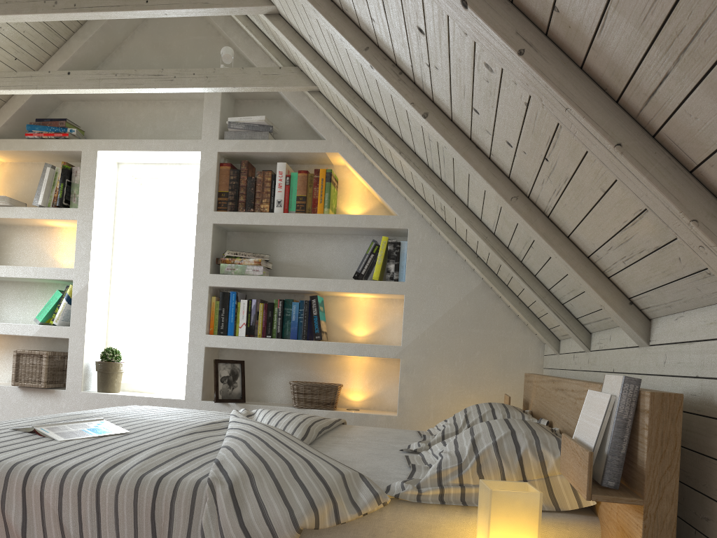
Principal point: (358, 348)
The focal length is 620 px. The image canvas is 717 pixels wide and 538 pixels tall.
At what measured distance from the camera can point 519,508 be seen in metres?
1.04

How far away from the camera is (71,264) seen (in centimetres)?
361

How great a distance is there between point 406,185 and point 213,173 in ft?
3.94

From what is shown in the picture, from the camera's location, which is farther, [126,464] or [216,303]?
[216,303]

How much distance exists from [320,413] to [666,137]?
8.36ft

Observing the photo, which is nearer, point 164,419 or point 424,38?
point 424,38

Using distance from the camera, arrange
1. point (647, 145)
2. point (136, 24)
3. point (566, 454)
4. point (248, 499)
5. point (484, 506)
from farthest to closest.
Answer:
point (136, 24) > point (248, 499) > point (566, 454) > point (484, 506) > point (647, 145)

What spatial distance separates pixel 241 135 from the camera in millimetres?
3258

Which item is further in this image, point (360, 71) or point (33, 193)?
point (33, 193)

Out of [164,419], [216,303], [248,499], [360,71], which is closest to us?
[248,499]

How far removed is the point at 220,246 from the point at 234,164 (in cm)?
49

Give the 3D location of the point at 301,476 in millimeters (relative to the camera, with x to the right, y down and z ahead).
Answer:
(-119, 265, 1281)

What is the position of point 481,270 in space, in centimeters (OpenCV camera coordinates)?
(51, -33, 255)

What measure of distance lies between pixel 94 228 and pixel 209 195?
69 centimetres

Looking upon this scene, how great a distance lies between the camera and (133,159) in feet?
11.5

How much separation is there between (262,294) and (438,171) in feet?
5.59

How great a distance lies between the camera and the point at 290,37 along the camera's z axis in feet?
6.82

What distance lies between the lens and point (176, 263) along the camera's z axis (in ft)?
12.1

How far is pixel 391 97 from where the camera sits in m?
1.69

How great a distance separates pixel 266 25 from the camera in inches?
98.7

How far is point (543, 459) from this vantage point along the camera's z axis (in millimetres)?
1289

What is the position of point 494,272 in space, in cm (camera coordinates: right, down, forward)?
(56, -32, 253)

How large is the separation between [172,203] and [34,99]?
0.92 m
